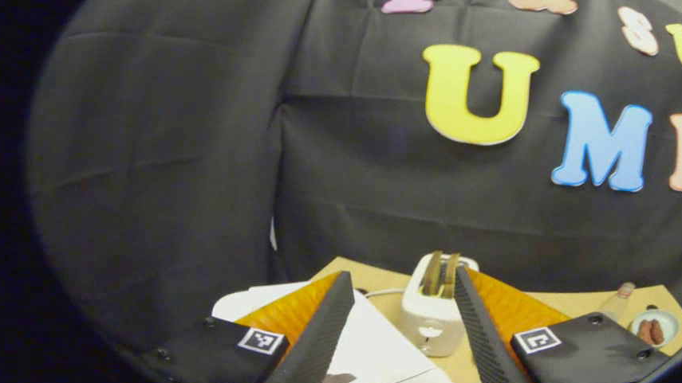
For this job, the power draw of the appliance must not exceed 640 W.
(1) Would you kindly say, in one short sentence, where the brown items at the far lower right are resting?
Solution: The brown items are in a small round dish.
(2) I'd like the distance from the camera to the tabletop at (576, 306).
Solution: 45.5cm
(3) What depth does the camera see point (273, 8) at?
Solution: 69.5cm
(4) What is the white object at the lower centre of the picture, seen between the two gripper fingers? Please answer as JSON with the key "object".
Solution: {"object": "toaster"}
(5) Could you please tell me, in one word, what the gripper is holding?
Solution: Nothing
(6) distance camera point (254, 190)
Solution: 88.0cm
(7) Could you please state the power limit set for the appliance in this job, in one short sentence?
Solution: The power limit for the appliance is 640 W.
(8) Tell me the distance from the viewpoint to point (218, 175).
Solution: 76.2cm
